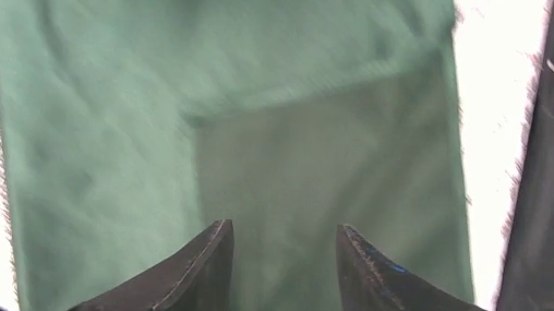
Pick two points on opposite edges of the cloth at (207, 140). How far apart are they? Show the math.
Physical size ~ 23.6 cm
Edges: (5, 153), (457, 124)
Size in the image = sqrt((457 - 5)**2 + (153 - 124)**2) = 453 px
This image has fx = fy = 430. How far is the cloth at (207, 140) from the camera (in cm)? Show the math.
Depth = focal length * physical size / size in the image = 430 * 23.6 / 453 = 22.4 cm
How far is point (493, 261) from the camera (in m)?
0.251
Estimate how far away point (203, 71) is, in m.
0.218
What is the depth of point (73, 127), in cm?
21.0
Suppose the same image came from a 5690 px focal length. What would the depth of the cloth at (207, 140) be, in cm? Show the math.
Depth = focal length * physical size / size in the image = 5690 * 23.6 / 453 = 296.4 cm
